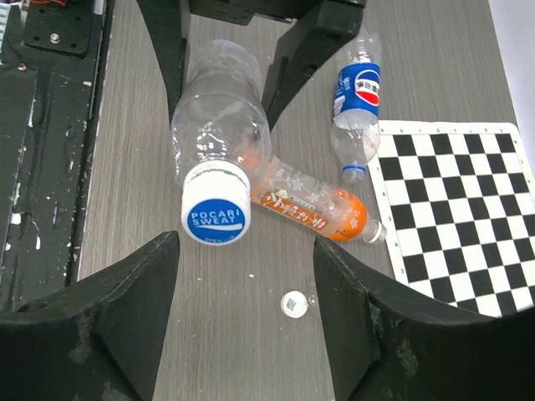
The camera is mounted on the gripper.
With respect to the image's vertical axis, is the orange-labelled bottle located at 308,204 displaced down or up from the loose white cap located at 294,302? up
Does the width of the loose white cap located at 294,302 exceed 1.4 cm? yes
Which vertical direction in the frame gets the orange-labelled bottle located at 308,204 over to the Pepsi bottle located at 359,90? up
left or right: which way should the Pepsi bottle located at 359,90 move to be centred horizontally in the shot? left
